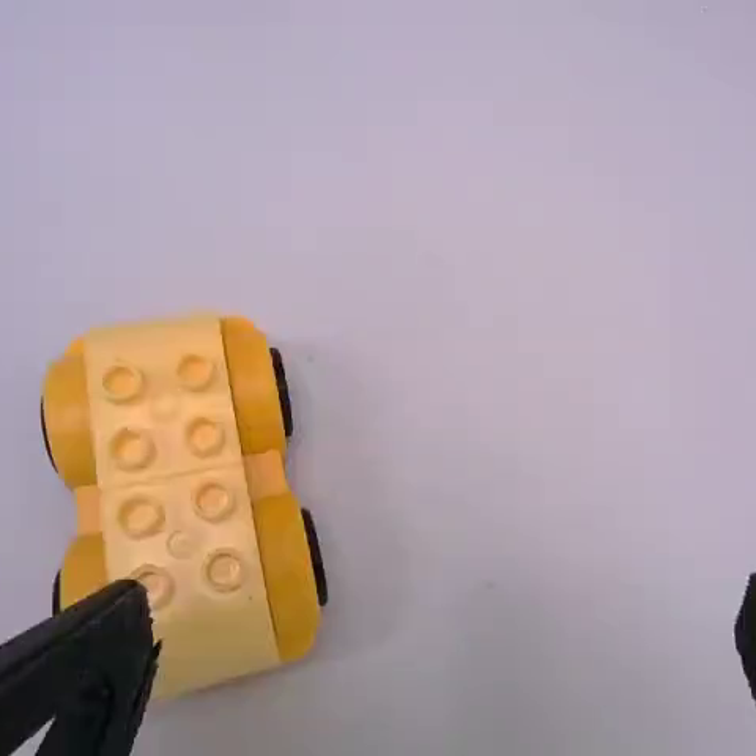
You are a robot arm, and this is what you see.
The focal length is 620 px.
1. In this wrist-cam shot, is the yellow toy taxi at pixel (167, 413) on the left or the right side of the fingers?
left
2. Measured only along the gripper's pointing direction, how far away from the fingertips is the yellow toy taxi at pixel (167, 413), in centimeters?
5.8 centimeters
